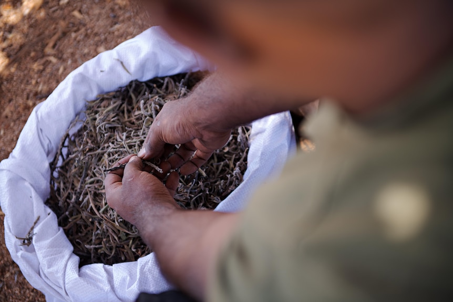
Distance between the pile of dried herbs at x=119, y=141 and the point at x=359, y=196 please
In meters, please. Return JSON.
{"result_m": 0.516}
which is nearer, the point at x=415, y=59 or the pile of dried herbs at x=119, y=141
Return JSON.
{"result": "point at x=415, y=59"}
Work out how far the point at x=185, y=28 is from the camera's viewpoint. In meters, please. Return JSON.
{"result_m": 0.377}
For this image, is the point at x=359, y=196 less than 0.3 m away from the camera? Return JSON.
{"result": false}
